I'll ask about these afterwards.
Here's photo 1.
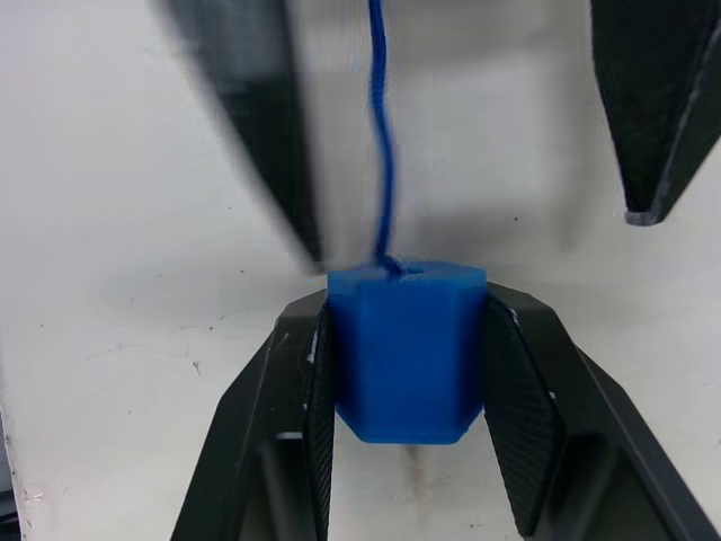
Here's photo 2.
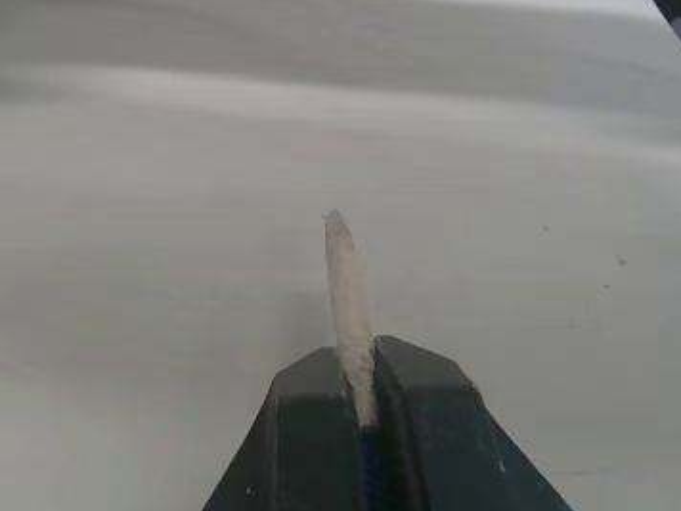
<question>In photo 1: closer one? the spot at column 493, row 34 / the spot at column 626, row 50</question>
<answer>The spot at column 626, row 50.</answer>
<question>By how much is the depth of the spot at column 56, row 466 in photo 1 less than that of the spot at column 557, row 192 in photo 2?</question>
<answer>0.051 metres.</answer>
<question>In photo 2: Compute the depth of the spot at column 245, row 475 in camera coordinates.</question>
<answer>0.070 metres.</answer>
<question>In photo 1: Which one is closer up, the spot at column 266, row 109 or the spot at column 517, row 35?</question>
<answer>The spot at column 266, row 109.</answer>
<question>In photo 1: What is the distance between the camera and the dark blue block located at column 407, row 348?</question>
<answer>0.079 metres.</answer>
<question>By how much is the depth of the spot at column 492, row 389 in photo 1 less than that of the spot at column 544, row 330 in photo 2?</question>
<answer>0.054 metres.</answer>
